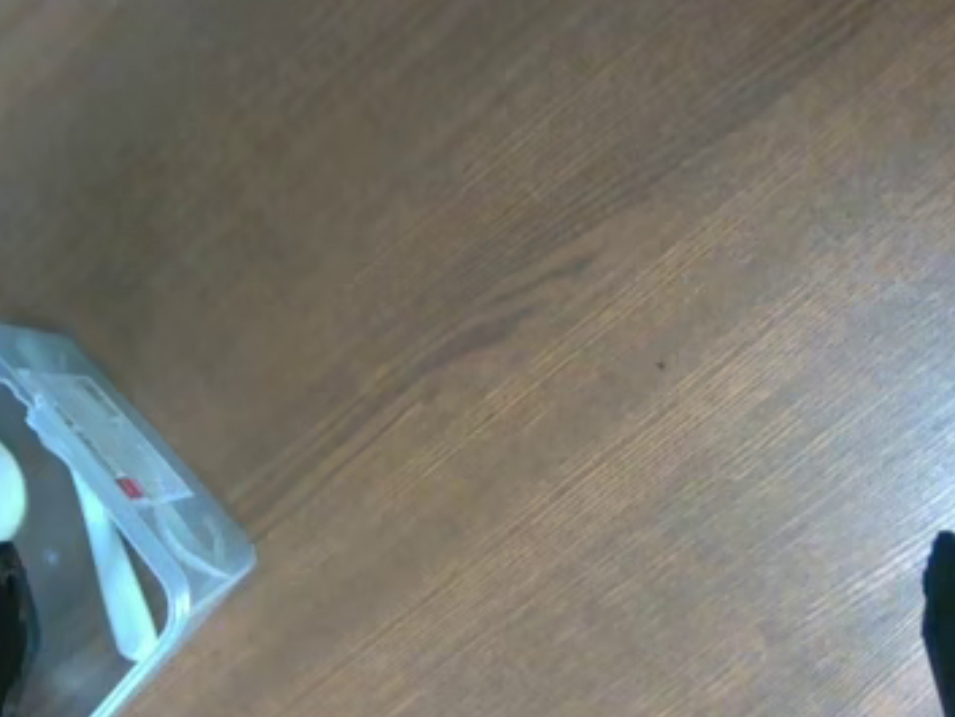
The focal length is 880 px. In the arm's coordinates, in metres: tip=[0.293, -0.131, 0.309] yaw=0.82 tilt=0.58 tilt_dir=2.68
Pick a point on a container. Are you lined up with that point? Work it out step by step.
Container: pixel (142, 504)
Spot straight below the gripper: (585, 431)
Error right in the image: about -0.176 m
Error up in the image: about -0.029 m
Image right, in the arm's axes = (cos(yaw), sin(yaw)) = (cos(0.82), sin(0.82)) = (0.682, 0.731)
Image up, in the arm's axes = (-sin(yaw), cos(yaw)) = (-0.731, 0.682)
Move = error right * image right + error up * image up = -0.176 * (0.682, 0.731) + (-0.029) * (-0.731, 0.682) = (-0.099, -0.148) m
Goal = tip + move = (0.293, -0.131) + (-0.099, -0.148) = (0.194, -0.279) m
Distance to move = sqrt((-0.099)^2 + (-0.148)^2) = 0.178 m
Lined up (within 0.02 m)? 0.178 >= 0.02, so no
